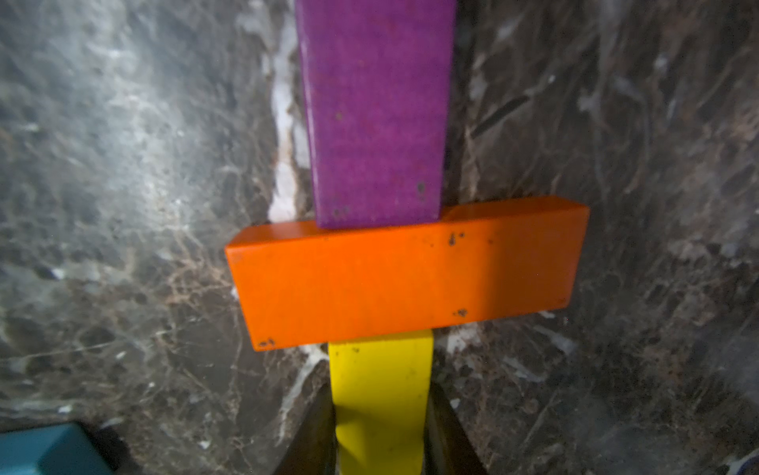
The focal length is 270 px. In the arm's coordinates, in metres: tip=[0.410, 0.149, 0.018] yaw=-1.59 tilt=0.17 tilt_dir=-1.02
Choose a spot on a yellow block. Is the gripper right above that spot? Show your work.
Yellow block: pixel (380, 378)
Spot straight below the gripper: (377, 396)
Error right in the image: about -0.001 m
Error up in the image: about 0.020 m
Image right, in the arm's axes = (cos(yaw), sin(yaw)) = (cos(-1.59), sin(-1.59)) = (-0.019, -1.000)
Image up, in the arm's axes = (-sin(yaw), cos(yaw)) = (1.000, -0.019)
Move = error right * image right + error up * image up = -0.001 * (-0.019, -1.000) + 0.020 * (1.000, -0.019) = (0.020, 0.001) m
Target = tip + move = (0.410, 0.149) + (0.020, 0.001) = (0.430, 0.150) m
Length of the move = sqrt(0.020^2 + 0.001^2) = 0.02002 m
Lined up (within 0.02 m)? 0.02002 >= 0.02, so no
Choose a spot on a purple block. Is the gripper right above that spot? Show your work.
Purple block: pixel (375, 115)
Spot straight below the gripper: (377, 396)
Error right in the image: about -0.004 m
Error up in the image: about 0.085 m
Image right, in the arm's axes = (cos(yaw), sin(yaw)) = (cos(-1.59), sin(-1.59)) = (-0.019, -1.000)
Image up, in the arm's axes = (-sin(yaw), cos(yaw)) = (1.000, -0.019)
Move = error right * image right + error up * image up = -0.004 * (-0.019, -1.000) + 0.085 * (1.000, -0.019) = (0.085, 0.002) m
Target = tip + move = (0.410, 0.149) + (0.085, 0.002) = (0.495, 0.151) m
Length of the move = sqrt(0.085^2 + 0.002^2) = 0.085 m
Lined up (within 0.02 m)? 0.085 >= 0.02, so no
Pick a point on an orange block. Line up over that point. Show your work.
Orange block: pixel (406, 271)
Spot straight below the gripper: (377, 396)
Error right in the image: about 0.005 m
Error up in the image: about 0.052 m
Image right, in the arm's axes = (cos(yaw), sin(yaw)) = (cos(-1.59), sin(-1.59)) = (-0.019, -1.000)
Image up, in the arm's axes = (-sin(yaw), cos(yaw)) = (1.000, -0.019)
Move = error right * image right + error up * image up = 0.005 * (-0.019, -1.000) + 0.052 * (1.000, -0.019) = (0.052, -0.006) m
Target = tip + move = (0.410, 0.149) + (0.052, -0.006) = (0.462, 0.143) m
Length of the move = sqrt(0.052^2 + (-0.006)^2) = 0.052 m
Lined up before moving (within 0.02 m)? 0.052 >= 0.02, so no
